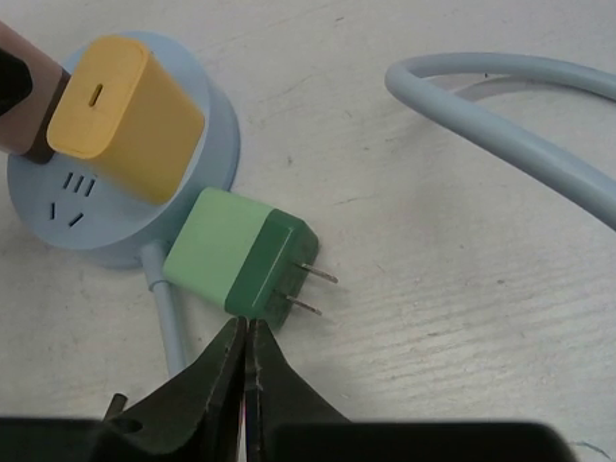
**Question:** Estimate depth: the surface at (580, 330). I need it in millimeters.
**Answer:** 173 mm

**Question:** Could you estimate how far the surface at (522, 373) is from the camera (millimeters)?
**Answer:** 173 mm

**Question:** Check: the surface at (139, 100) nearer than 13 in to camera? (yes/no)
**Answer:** yes

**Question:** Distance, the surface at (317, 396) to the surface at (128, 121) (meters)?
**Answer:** 0.11 m

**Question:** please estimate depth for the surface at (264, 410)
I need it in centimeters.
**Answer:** 8 cm

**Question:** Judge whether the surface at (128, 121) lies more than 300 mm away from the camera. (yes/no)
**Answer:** no

